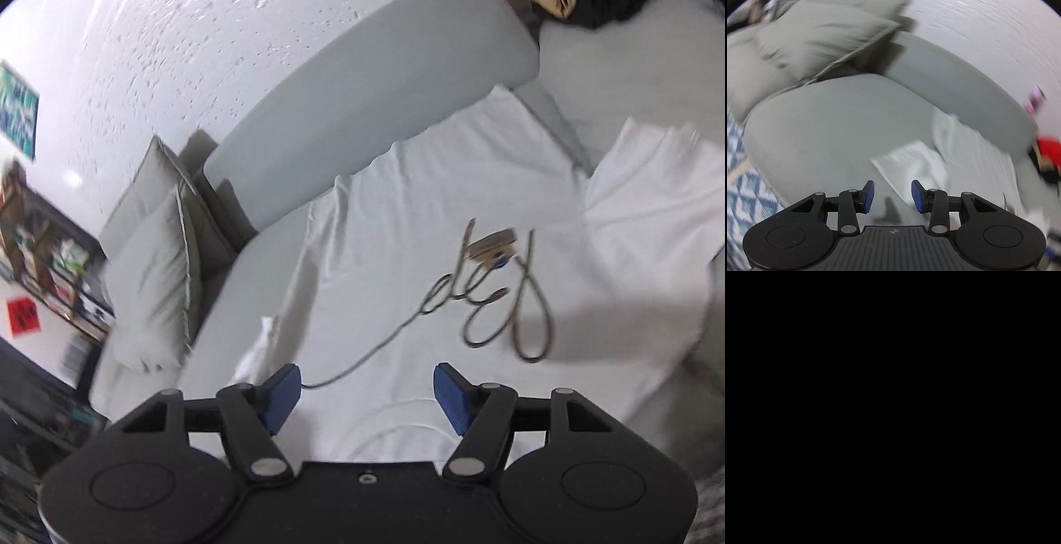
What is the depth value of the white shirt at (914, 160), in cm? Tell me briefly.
Close to 32.1 centimetres.
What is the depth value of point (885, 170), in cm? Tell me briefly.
Close to 27.2 centimetres.
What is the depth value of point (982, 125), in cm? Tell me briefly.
Close to 58.4 centimetres.
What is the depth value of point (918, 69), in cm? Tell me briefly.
Close to 61.0 centimetres.
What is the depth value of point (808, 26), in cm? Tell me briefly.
Close to 39.0 centimetres.
